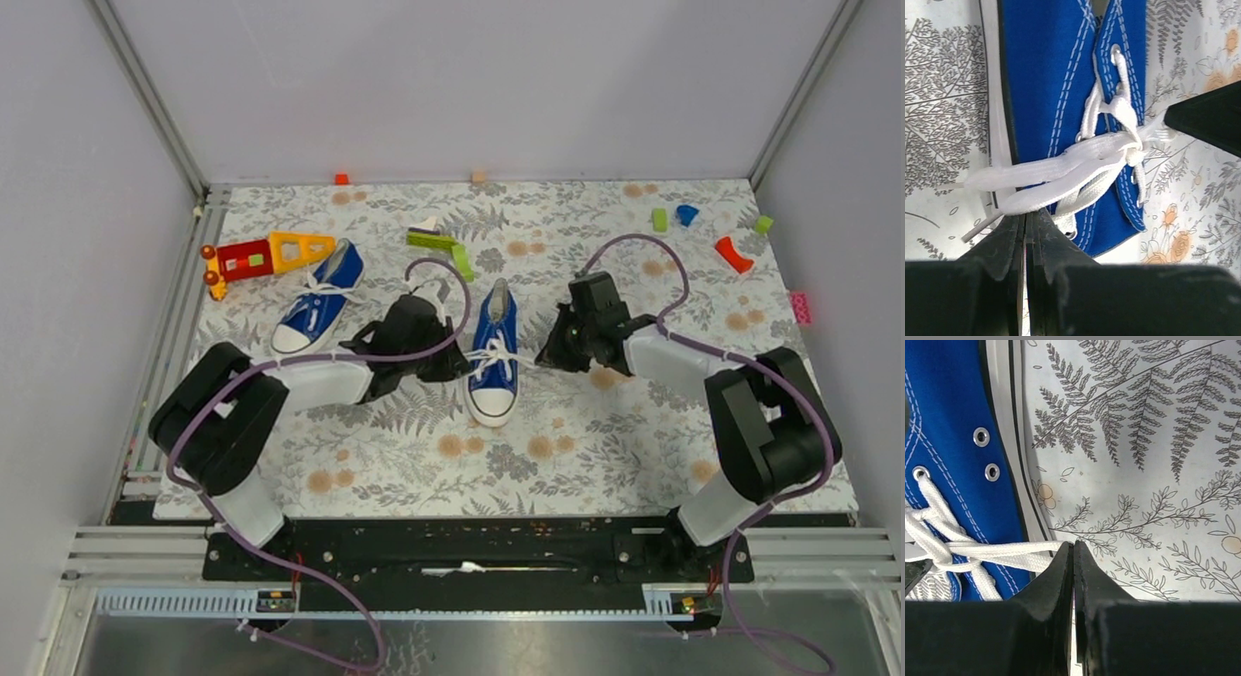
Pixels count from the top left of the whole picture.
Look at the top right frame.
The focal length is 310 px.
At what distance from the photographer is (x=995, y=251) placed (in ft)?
0.27

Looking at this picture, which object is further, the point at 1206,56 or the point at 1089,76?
the point at 1206,56

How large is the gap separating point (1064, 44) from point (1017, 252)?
0.277 feet

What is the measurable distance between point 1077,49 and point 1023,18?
0.03 m

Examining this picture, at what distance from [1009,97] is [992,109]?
15mm

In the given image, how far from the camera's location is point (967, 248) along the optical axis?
0.546 ft

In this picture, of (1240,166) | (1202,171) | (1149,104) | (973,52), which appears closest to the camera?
(973,52)

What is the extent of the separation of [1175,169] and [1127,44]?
0.15 m

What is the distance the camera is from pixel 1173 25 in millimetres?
251

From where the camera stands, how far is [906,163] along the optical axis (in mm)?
141

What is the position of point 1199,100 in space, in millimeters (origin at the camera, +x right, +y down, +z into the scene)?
(75, -40, 195)

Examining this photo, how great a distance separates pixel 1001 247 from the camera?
8.5cm

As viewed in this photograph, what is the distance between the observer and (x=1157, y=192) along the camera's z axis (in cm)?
26.6

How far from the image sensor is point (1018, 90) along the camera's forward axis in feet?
0.46

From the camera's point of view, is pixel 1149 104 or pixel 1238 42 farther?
pixel 1238 42

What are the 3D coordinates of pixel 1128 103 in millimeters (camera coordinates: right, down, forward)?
(26, -30, 148)

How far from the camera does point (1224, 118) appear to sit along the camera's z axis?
0.19 meters

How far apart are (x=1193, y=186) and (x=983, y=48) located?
0.23m

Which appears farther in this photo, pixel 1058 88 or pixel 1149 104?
pixel 1149 104

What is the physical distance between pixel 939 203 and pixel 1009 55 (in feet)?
0.27

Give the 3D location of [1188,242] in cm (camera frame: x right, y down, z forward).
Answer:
(10.9, 7.2, 30.8)

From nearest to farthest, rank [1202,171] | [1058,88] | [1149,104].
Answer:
[1058,88] → [1149,104] → [1202,171]

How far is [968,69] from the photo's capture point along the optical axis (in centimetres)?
15.4
